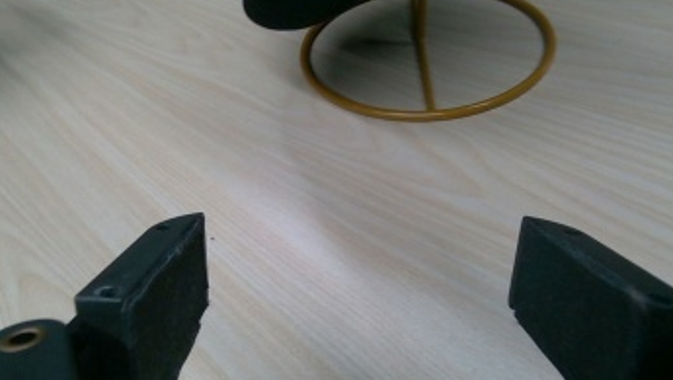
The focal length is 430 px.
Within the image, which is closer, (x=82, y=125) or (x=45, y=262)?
(x=45, y=262)

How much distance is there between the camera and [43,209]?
0.742 feet

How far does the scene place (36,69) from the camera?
33.4 cm

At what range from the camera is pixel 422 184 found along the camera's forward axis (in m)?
0.21

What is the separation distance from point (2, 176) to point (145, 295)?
0.26m

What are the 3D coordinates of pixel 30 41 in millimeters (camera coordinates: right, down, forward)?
(-273, -132, 368)

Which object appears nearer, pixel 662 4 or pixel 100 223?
pixel 100 223

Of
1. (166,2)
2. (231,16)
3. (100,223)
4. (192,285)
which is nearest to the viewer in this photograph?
(192,285)

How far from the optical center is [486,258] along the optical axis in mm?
176

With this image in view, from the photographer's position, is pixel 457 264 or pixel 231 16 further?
pixel 231 16

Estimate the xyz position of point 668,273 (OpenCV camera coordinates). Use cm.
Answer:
(12.4, 3.2, 16.3)

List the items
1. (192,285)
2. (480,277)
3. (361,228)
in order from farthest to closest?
(361,228) → (480,277) → (192,285)

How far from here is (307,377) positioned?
15.2 centimetres

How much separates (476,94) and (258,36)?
0.17m

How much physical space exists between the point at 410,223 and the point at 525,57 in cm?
14.1

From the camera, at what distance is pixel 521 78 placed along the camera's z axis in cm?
24.9

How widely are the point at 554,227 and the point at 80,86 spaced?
0.33m

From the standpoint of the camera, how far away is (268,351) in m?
0.16

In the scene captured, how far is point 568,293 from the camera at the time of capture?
3.27 inches

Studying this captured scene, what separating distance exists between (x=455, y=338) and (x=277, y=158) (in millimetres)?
128

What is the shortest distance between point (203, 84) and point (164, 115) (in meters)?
0.04

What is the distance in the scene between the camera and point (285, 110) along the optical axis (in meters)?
0.26

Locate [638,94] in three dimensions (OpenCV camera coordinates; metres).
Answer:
(0.158, -0.050, 0.230)
